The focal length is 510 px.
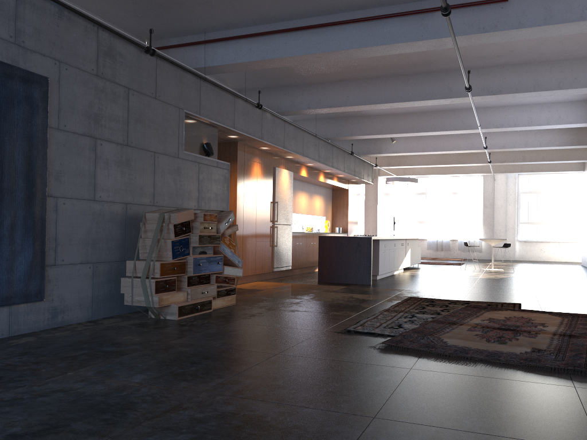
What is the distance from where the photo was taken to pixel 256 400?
9.97 ft

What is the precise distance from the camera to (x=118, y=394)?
310 centimetres

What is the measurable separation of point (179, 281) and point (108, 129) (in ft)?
6.40

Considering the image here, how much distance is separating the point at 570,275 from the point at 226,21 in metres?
11.0

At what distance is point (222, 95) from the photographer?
8.12 metres

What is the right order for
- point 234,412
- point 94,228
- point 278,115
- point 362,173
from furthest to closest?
point 362,173 → point 278,115 → point 94,228 → point 234,412

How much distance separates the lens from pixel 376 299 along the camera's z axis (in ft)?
25.9

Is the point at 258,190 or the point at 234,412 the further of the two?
the point at 258,190

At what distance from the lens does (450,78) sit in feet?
29.8

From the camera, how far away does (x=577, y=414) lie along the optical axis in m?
2.88

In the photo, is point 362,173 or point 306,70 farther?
point 362,173

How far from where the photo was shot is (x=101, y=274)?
5760mm

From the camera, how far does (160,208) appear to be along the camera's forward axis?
6.72m

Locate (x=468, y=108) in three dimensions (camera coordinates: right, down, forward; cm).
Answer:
(354, -284, 1176)

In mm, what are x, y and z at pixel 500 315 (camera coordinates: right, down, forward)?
(2270, 1041, 6225)

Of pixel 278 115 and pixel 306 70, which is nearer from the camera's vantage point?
pixel 306 70

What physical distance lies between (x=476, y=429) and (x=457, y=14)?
527 centimetres

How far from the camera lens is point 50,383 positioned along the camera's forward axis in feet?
10.8

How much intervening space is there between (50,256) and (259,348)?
2.43 m

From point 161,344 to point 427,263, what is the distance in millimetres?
14810

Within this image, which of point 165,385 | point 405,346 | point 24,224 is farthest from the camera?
point 24,224

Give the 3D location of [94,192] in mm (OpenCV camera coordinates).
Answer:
(-2456, -427, 5659)

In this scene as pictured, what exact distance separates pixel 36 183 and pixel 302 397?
138 inches
